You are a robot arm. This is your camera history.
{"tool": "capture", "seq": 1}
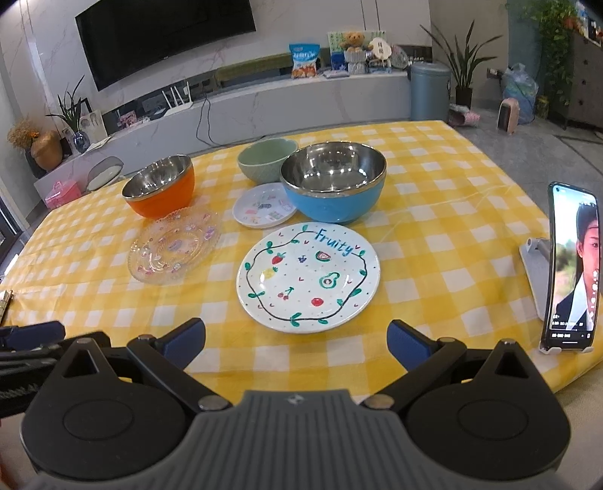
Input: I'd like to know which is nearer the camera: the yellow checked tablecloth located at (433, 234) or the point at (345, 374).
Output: the point at (345, 374)
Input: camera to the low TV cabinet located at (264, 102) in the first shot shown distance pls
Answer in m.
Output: 1.48 m
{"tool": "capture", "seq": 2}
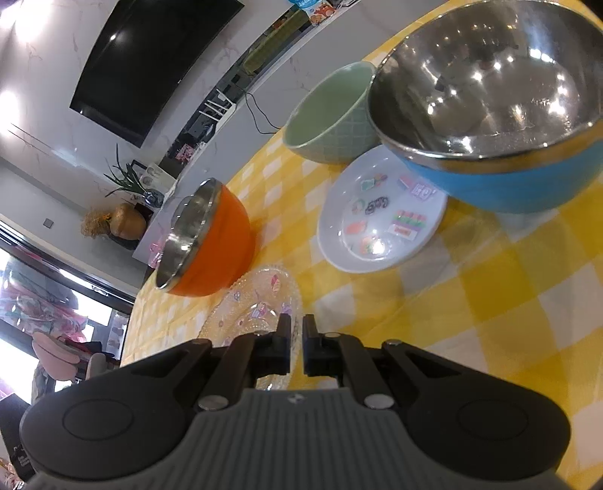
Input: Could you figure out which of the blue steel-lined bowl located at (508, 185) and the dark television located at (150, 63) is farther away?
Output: the dark television
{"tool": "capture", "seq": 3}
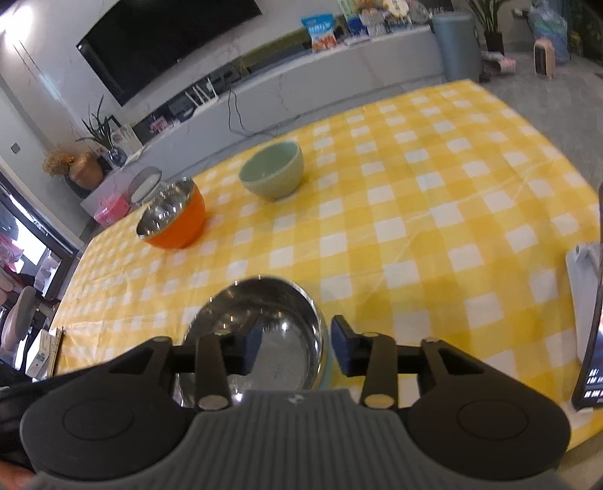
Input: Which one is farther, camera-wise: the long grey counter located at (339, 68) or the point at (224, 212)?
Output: the long grey counter located at (339, 68)
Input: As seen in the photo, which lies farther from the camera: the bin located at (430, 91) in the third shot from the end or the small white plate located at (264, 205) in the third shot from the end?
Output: the bin
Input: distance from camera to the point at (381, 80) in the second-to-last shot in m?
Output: 0.12 m
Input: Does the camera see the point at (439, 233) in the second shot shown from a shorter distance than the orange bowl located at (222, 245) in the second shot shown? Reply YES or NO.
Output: YES
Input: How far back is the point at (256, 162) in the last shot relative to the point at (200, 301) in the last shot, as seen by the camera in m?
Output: 0.07 m
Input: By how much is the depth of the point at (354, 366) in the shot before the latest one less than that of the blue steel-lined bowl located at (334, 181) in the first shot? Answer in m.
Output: 0.27 m
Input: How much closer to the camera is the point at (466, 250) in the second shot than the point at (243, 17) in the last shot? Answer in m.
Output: 1.04 m
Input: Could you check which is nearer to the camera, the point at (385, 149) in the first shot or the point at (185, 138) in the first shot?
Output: the point at (385, 149) in the first shot
